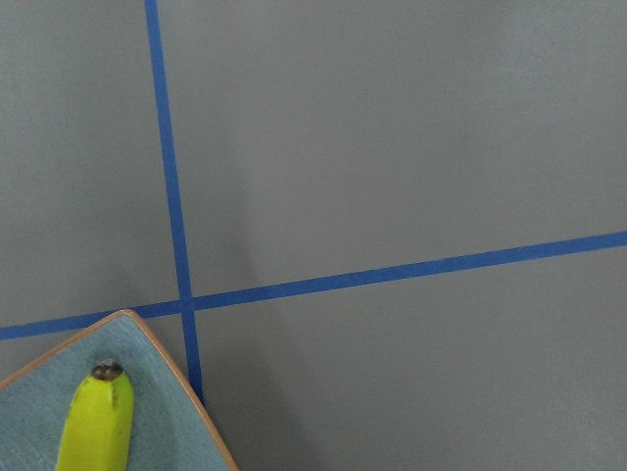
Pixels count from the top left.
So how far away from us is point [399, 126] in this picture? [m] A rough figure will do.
Roughly 0.34 m from the viewpoint.
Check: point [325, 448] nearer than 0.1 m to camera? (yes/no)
no
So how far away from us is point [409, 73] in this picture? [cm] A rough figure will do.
Somewhere near 34 cm.
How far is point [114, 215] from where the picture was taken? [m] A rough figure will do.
Point [114, 215] sits about 0.36 m away.
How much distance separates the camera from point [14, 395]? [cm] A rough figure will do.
29 cm, roughly.
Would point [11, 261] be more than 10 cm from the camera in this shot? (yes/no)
yes
